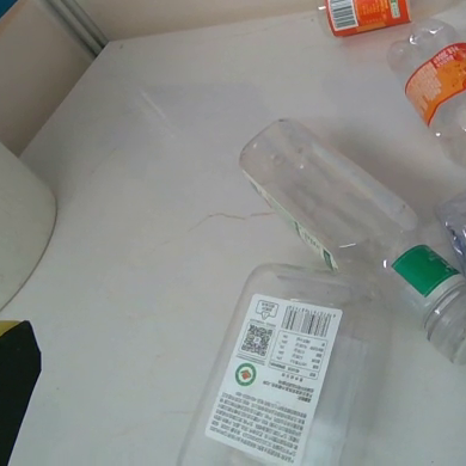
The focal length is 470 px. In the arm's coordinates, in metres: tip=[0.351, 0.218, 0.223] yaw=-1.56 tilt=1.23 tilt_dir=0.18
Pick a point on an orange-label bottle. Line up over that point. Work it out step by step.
Orange-label bottle: pixel (457, 68)
Where the gripper would land: below the image
Offset right in the image ≈ 0.079 m
Offset up in the image ≈ 0.242 m
Image right, in the arm's axes = (cos(yaw), sin(yaw)) = (cos(-1.56), sin(-1.56)) = (0.011, -1.000)
Image up, in the arm's axes = (-sin(yaw), cos(yaw)) = (1.000, 0.011)
Move = offset right · image right + offset up · image up = 0.079 · (0.011, -1.000) + 0.242 · (1.000, 0.011) = (0.243, -0.076) m
New position = tip + move = (0.351, 0.218) + (0.243, -0.076) = (0.594, 0.142) m
Distance to move = √(0.243² + (-0.076)²) = 0.255 m
Lined up already (within 0.02 m)? 0.255 ≥ 0.02, so no
